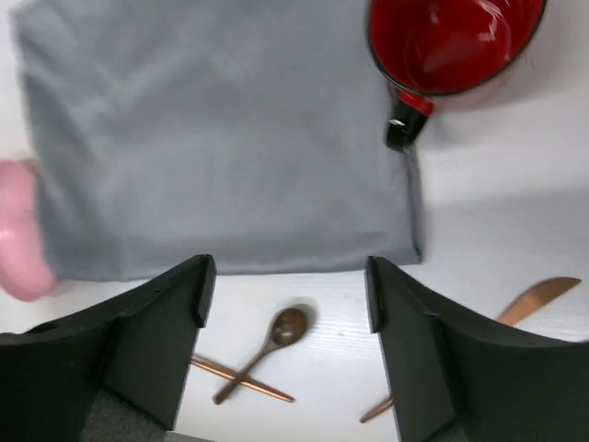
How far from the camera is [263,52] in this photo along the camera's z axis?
0.32 meters

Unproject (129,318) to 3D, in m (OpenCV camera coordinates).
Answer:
(-0.041, 0.024, 0.085)

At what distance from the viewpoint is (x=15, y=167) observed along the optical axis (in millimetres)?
502

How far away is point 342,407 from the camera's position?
1.109 ft

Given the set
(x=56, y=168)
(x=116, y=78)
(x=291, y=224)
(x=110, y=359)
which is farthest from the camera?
(x=56, y=168)

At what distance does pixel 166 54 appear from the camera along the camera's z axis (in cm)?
36.9

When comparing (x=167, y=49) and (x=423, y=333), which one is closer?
(x=423, y=333)

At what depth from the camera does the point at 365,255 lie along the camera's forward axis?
0.997 feet

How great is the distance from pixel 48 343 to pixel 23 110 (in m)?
0.57

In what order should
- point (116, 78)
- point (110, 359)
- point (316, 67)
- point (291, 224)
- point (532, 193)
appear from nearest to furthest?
1. point (110, 359)
2. point (532, 193)
3. point (316, 67)
4. point (291, 224)
5. point (116, 78)

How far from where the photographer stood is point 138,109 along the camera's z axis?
394 mm

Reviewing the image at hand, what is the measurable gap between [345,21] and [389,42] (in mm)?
75

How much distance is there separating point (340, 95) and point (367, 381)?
251mm

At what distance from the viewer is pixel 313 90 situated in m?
0.31

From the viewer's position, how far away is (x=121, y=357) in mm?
82

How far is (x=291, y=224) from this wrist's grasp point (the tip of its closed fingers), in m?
0.18

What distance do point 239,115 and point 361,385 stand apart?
27.3 centimetres

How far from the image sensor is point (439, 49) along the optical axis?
0.26 metres

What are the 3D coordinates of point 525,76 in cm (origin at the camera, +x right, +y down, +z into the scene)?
(15.2, -9.6, 24.4)

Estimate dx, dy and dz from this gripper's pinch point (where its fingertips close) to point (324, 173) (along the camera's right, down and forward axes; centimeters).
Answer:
(2.5, -5.8, 16.4)

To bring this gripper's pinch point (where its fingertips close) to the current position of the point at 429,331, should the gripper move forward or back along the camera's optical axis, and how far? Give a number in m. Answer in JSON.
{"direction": "back", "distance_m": 0.067}

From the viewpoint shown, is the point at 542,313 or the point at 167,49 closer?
the point at 542,313

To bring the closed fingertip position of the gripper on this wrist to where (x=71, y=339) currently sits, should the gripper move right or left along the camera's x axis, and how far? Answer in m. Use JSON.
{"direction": "left", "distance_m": 0.037}

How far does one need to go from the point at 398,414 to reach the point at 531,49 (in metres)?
0.25

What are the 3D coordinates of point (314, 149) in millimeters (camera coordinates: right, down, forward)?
(10, -60, 314)

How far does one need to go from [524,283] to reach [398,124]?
0.506 feet
